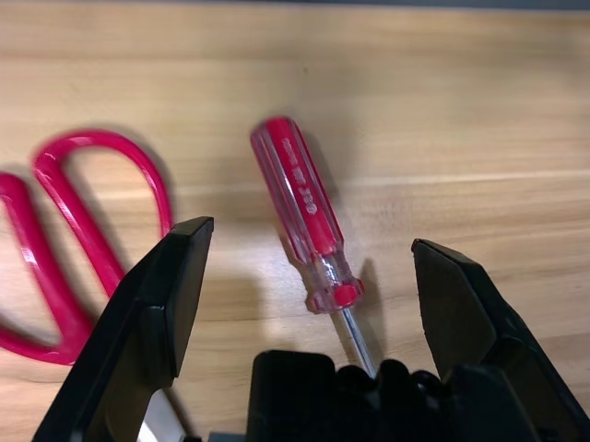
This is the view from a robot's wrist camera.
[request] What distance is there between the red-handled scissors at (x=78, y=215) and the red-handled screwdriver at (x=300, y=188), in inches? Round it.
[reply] 4 inches or so.
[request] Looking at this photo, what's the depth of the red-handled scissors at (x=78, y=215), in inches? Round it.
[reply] Close to 6 inches.
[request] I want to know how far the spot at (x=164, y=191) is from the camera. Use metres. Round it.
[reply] Close to 0.16 metres.
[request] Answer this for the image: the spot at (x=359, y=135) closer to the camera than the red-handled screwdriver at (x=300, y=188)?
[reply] No
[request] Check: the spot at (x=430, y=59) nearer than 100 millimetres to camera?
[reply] No
